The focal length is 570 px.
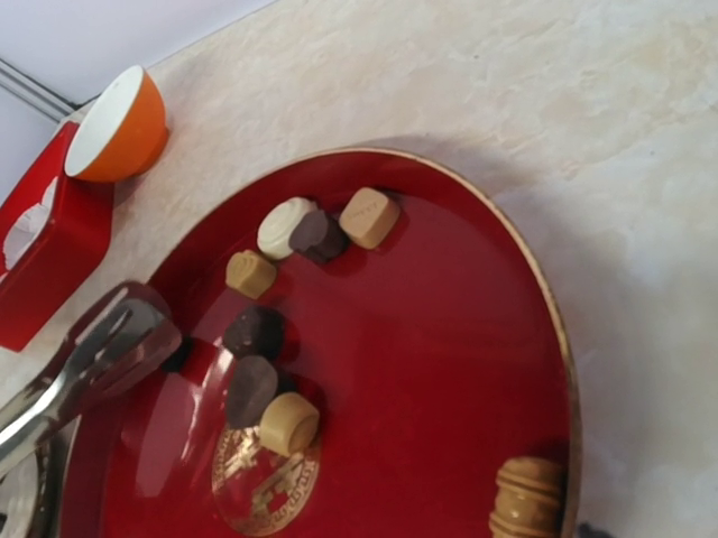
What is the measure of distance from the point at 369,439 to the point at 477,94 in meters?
0.171

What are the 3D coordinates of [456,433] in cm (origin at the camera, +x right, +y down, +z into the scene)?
(3.7, 5.8, 19.9)

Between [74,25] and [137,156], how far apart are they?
33.9 cm

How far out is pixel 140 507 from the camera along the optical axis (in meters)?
0.293

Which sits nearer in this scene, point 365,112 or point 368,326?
point 368,326

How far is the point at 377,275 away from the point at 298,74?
204 millimetres

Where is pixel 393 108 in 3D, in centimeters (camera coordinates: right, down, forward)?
(2.2, -8.9, 31.0)

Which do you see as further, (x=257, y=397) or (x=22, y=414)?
(x=22, y=414)

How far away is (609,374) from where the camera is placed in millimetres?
176

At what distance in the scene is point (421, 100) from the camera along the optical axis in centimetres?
29.7

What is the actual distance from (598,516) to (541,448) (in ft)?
0.093

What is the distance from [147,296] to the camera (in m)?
0.275

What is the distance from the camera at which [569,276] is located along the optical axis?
0.658ft

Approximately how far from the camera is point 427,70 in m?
0.304

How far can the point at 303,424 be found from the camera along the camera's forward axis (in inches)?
9.01

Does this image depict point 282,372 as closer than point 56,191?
Yes

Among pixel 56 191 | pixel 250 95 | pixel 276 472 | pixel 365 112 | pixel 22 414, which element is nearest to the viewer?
pixel 276 472

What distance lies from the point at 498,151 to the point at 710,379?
13.3 centimetres

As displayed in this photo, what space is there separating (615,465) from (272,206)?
22.4 centimetres

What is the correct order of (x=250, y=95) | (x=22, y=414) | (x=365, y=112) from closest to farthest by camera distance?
(x=22, y=414)
(x=365, y=112)
(x=250, y=95)

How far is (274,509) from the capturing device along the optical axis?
0.768ft

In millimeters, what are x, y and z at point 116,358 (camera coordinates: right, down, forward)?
(-118, 44, 271)

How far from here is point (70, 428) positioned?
389 mm
